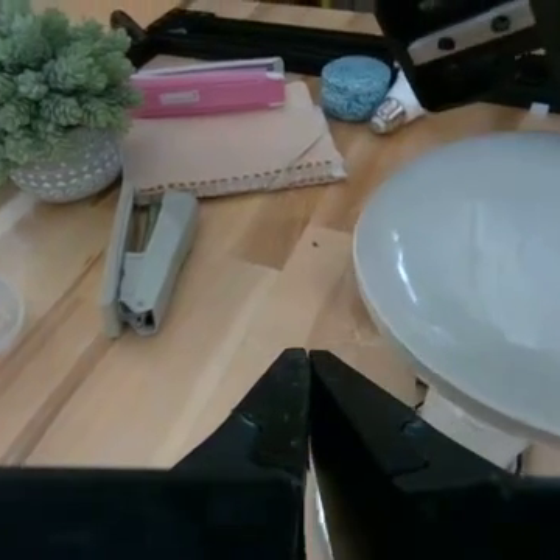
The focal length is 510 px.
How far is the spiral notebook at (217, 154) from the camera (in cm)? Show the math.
Actual span ≈ 18.2 cm
Endpoints: (124, 177), (327, 128)
Span in the image = √((327 − 124)² + (177 − 128)²) = 209 px
Depth = focal length × actual span / span in the image = 510 × 18.2 / 209 = 44.4 cm
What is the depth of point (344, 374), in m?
0.090
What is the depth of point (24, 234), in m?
0.391
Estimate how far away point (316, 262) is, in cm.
34.9
